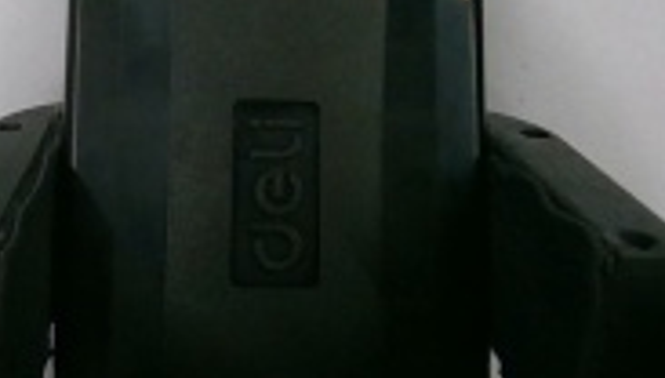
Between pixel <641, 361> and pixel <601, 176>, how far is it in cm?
Roughly 1.8 cm.

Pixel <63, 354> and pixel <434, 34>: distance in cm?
Roughly 4.9 cm in a straight line.

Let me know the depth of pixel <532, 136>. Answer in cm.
I'd estimate 9.1 cm.

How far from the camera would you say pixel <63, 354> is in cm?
Its depth is about 7.6 cm.

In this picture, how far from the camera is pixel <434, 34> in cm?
About 8.2 cm.

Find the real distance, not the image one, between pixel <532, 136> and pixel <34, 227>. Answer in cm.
I'd say 5.4 cm.

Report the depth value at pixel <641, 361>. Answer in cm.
Maybe 7.2 cm.

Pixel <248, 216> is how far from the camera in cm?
7.7 cm.

